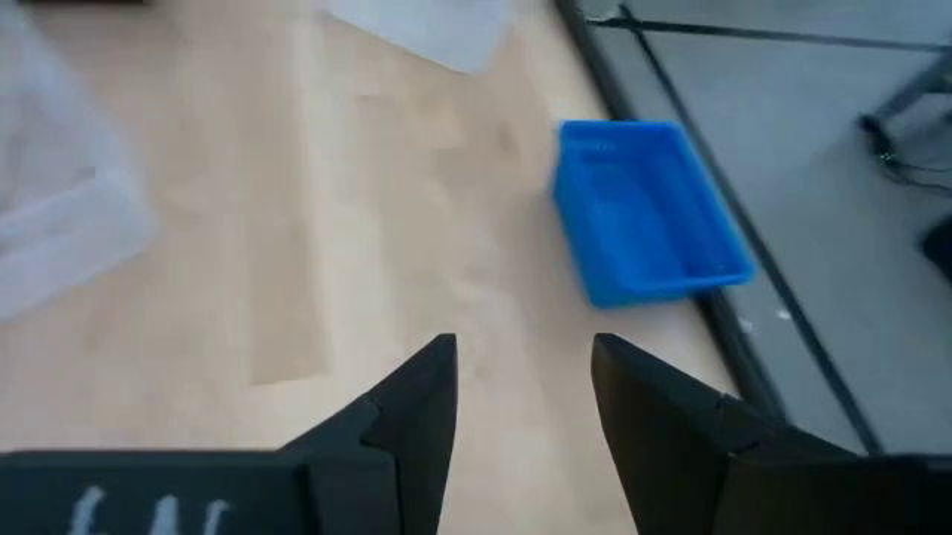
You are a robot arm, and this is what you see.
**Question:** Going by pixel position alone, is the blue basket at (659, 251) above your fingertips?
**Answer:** Yes.

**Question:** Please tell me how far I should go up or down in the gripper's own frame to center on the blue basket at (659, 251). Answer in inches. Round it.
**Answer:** The TCP, moving up or down in the gripper's own frame to center on the blue basket at (659, 251), needs to go 3 inches down.

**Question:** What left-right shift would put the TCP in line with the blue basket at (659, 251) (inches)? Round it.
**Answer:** 6 inches right to line up with the blue basket at (659, 251).

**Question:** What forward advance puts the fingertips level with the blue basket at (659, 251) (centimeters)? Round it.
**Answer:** It's 29 centimeters.

